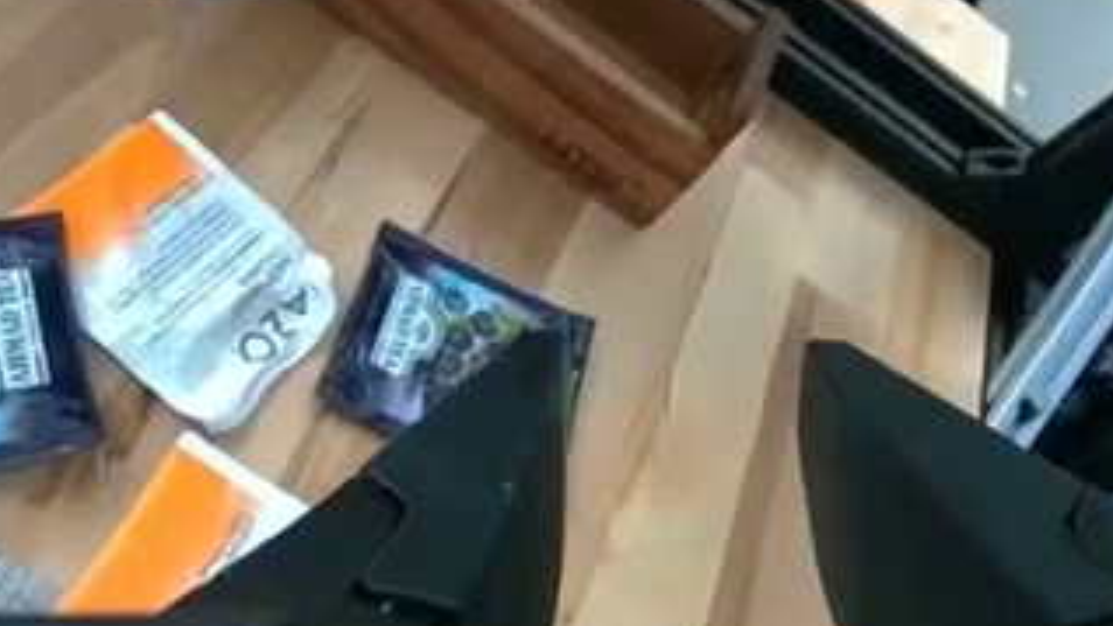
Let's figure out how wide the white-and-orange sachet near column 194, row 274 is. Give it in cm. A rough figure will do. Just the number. 8
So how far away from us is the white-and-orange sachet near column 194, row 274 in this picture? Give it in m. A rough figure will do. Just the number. 0.31
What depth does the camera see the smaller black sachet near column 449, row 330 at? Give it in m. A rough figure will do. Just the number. 0.34
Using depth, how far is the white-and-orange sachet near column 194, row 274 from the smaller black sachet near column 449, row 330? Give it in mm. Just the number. 75
